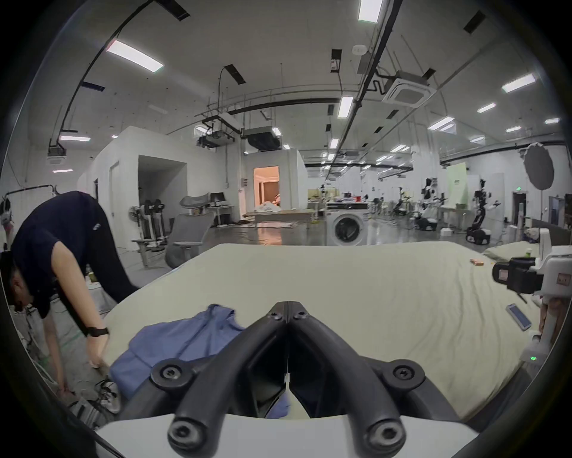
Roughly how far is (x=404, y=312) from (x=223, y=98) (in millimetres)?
7933

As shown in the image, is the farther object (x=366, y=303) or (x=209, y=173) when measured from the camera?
(x=209, y=173)

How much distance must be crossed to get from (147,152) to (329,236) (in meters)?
4.88

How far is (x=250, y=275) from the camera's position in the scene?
751 millimetres

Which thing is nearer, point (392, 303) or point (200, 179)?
point (392, 303)

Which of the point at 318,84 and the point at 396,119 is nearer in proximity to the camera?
the point at 318,84

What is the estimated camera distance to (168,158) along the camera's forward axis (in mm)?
3950

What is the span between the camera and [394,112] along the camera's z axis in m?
5.75

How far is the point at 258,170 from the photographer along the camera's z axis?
739.2cm

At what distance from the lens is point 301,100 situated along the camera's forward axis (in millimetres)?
3898

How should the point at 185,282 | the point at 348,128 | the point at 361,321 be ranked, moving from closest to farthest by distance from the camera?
the point at 361,321
the point at 185,282
the point at 348,128

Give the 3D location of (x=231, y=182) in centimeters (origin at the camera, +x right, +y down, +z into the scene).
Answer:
(-228.4, -192.7, 660.1)

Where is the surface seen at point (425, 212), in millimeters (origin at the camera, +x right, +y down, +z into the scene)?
(4142, -514, 3895)

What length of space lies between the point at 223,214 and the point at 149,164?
10.709 feet

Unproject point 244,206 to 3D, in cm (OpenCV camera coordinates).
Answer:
(-182.8, -99.2, 721.5)

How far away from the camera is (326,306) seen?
0.50 metres

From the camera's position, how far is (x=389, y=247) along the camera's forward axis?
1044 mm

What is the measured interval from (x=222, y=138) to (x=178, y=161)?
1.99m

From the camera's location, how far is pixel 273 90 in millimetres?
4952

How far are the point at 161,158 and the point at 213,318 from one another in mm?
5232

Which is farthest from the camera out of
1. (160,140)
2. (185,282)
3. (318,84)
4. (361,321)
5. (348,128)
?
(348,128)

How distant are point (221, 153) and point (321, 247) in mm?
6931

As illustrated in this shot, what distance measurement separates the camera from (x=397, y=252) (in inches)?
36.59
